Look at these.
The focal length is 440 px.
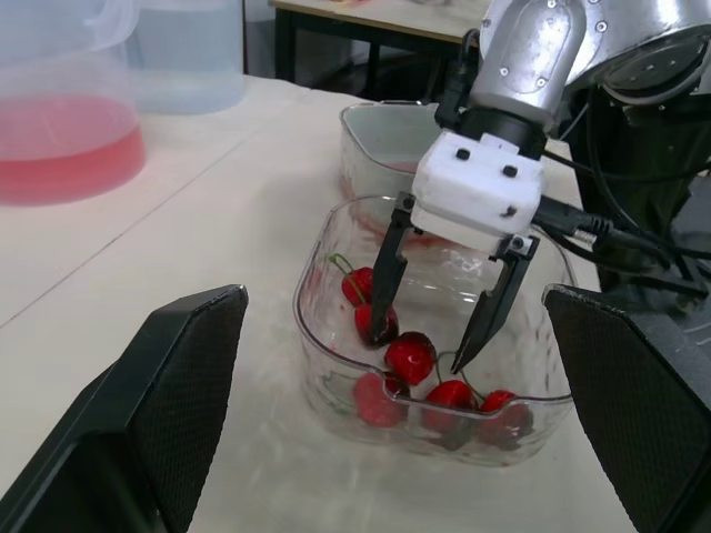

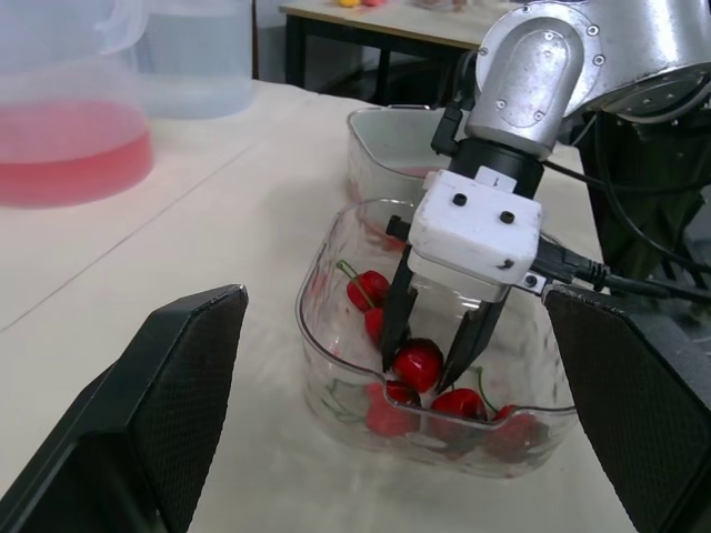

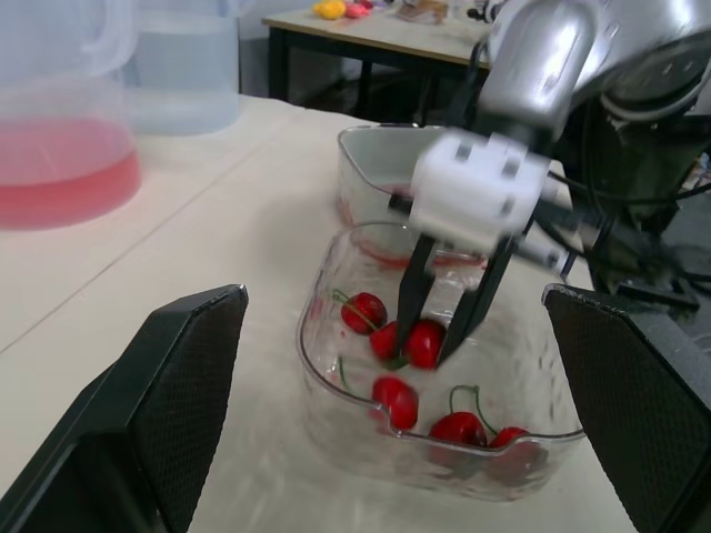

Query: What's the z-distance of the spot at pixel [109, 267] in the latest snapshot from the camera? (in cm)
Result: 34.8
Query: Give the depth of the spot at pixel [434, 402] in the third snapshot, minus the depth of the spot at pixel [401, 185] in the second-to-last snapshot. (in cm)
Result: -6.0
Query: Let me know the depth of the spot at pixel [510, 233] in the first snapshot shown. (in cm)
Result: 16.1
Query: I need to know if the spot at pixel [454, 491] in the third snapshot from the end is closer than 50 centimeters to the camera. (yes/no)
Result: yes
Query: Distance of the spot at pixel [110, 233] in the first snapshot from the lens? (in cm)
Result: 36.1
